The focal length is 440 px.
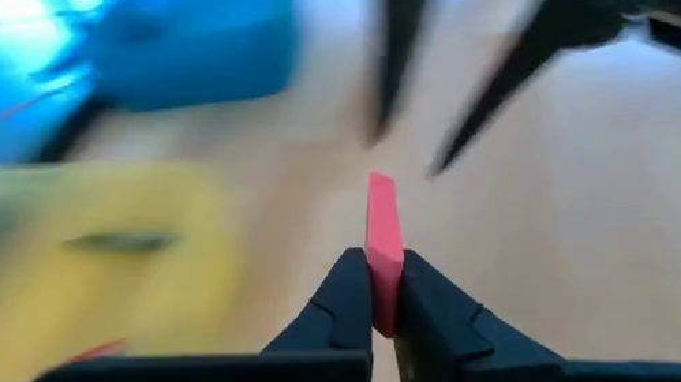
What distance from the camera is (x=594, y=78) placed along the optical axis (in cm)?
30.6

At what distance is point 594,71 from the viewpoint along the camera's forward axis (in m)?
0.311

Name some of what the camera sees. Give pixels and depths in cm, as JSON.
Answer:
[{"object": "small pink-red block eraser", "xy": [381, 246], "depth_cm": 9.7}]

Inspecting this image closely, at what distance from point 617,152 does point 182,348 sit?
0.878 ft

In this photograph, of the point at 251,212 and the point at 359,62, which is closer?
the point at 251,212

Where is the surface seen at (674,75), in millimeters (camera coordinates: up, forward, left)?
(77, 291, -224)

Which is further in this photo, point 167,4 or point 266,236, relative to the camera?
point 167,4

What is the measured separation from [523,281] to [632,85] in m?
0.173

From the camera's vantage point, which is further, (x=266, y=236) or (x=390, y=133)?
(x=390, y=133)

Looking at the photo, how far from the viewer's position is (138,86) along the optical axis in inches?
15.27

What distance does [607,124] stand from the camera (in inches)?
10.91

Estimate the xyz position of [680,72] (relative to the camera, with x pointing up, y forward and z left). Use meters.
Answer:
(0.079, 0.292, -0.229)

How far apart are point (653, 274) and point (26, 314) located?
36.2 cm

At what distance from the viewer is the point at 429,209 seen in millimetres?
266

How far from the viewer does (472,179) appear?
273mm

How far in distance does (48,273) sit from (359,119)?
9.54 inches

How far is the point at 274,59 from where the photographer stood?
0.363 metres

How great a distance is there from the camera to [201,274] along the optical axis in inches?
9.16
